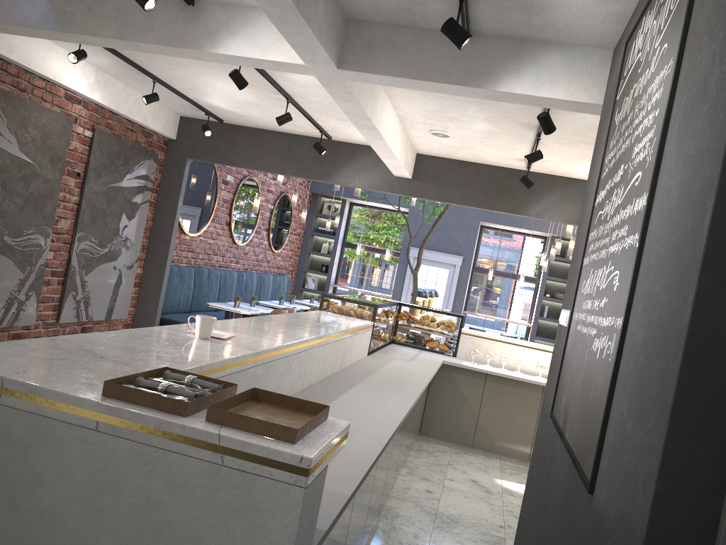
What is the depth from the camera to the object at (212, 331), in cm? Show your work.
Edge pixels: (189, 330), (235, 335)
Real size across the view ≈ 21.0 cm
Size in pixels = sqrt((235 - 189)^2 + (335 - 330)^2) = 46 px
Focal length ≈ 630 px
Distance from the camera = focal length * real size / size in pixels = 630 * 21.0 / 46 = 287.6 cm
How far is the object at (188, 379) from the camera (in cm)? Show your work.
Edge pixels: (163, 374), (221, 388)
Real size across the view ≈ 17.2 cm
Size in pixels = sqrt((221 - 163)^2 + (388 - 374)^2) = 60 px
Distance from the camera = focal length * real size / size in pixels = 630 * 17.2 / 60 = 180.6 cm
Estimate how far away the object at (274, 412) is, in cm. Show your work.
Edge pixels: (210, 404), (313, 429)
Real size across the view ≈ 27.6 cm
Size in pixels = sqrt((313 - 210)^2 + (429 - 404)^2) = 106 px
Distance from the camera = focal length * real size / size in pixels = 630 * 27.6 / 106 = 164.0 cm
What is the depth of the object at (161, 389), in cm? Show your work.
Edge pixels: (135, 380), (195, 396)
Real size across the view ≈ 16.4 cm
Size in pixels = sqrt((195 - 135)^2 + (396 - 380)^2) = 62 px
Distance from the camera = focal length * real size / size in pixels = 630 * 16.4 / 62 = 166.6 cm
